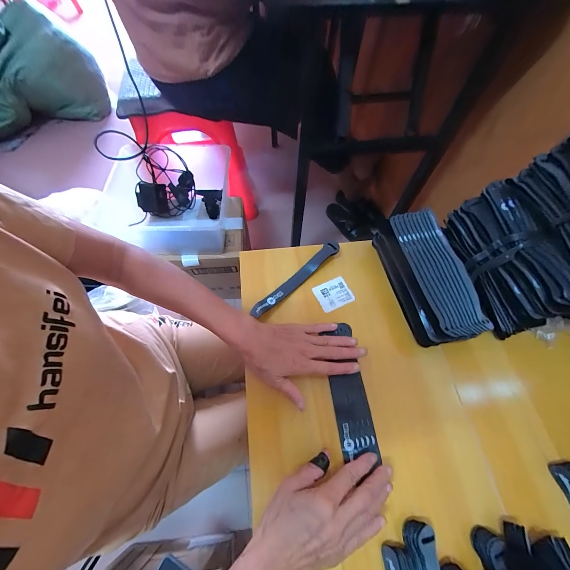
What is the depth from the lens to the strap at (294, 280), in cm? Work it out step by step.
Edges: (253, 316), (337, 243)
Physical span parallel to the image plane ≈ 18.6 cm
Apparent span = √((337 - 253)² + (316 - 243)²) = 111 px
Focal length ≈ 250 px
Depth = focal length · physical span / apparent span = 250 · 18.6 / 111 = 41.9 cm
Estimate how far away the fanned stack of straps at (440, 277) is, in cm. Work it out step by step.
Edges: (399, 214), (457, 340)
Physical span parallel to the image plane ≈ 21.6 cm
Apparent span = √((457 - 399)² + (340 - 214)²) = 139 px
Depth = focal length · physical span / apparent span = 250 · 21.6 / 139 = 38.8 cm
